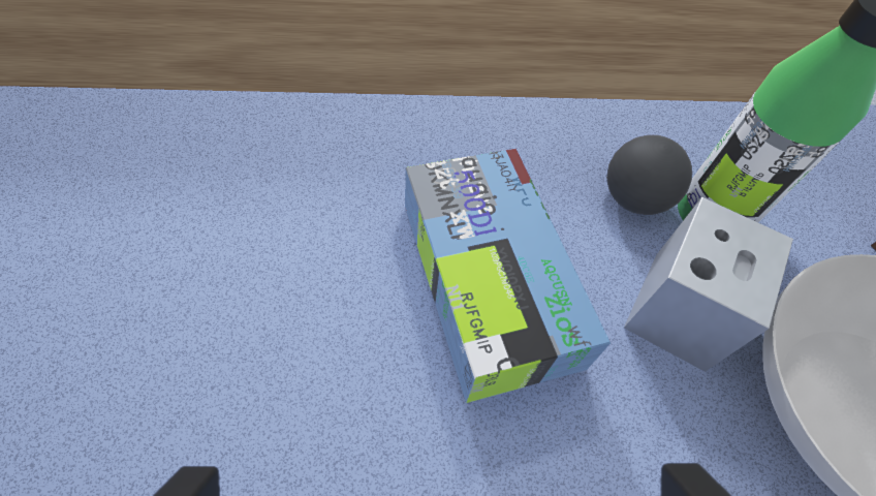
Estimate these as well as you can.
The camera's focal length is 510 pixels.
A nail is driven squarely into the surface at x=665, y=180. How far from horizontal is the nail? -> 42 deg
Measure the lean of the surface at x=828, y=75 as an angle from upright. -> 23 deg
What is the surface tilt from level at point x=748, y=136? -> 90 deg
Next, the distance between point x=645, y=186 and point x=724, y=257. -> 7.8 centimeters
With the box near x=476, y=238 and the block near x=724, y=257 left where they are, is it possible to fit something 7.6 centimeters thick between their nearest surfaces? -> nope
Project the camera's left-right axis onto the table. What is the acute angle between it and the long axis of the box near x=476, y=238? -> 74 deg
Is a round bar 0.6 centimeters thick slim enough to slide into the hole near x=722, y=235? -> yep
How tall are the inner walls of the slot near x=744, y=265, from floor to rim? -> 0.5 centimeters
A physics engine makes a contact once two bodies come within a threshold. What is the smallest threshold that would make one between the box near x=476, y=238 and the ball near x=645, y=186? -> 6.4 centimeters
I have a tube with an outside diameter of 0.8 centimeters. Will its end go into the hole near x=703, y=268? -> yep
